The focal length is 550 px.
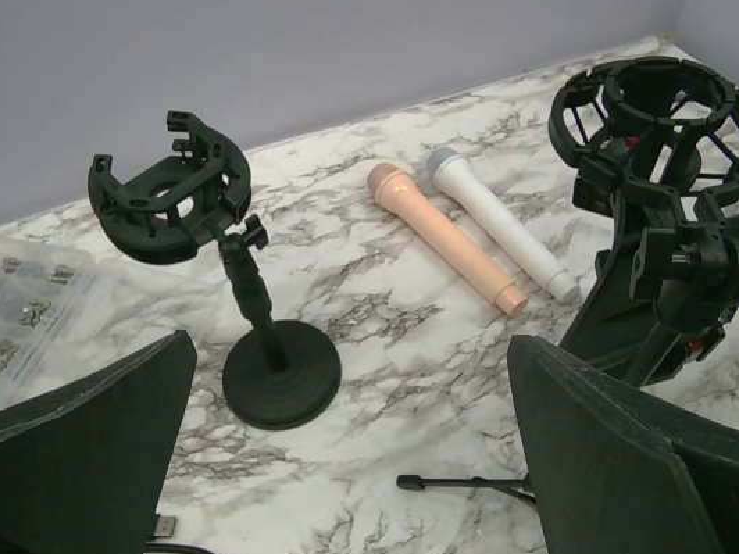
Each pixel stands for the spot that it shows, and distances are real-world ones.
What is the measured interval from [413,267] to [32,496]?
20.23 inches

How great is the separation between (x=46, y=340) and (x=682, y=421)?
58.7 cm

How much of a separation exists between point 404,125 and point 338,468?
0.470 meters

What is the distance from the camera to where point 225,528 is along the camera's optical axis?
0.427 metres

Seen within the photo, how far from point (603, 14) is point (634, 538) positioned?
88.6 centimetres

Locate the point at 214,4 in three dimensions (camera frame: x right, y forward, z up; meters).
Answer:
(-0.166, 0.584, 0.292)

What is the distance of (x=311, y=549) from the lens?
0.414m

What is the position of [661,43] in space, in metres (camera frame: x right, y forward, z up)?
(0.459, 0.841, 0.366)

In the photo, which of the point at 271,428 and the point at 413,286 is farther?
the point at 413,286

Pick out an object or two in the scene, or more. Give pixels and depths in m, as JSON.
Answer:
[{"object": "small desk stand", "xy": [263, 345], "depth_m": 0.460}, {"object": "peach microphone", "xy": [446, 235], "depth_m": 0.567}, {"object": "empty clip", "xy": [172, 192], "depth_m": 0.351}]

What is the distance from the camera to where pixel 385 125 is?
0.741m

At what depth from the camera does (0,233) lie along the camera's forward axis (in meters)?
0.653

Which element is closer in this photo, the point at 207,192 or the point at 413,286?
the point at 207,192

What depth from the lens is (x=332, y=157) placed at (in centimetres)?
70.4

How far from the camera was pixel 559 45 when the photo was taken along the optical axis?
80.1 centimetres

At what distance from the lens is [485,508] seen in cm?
42.5

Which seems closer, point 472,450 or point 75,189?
point 472,450

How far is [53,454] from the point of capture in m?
0.084
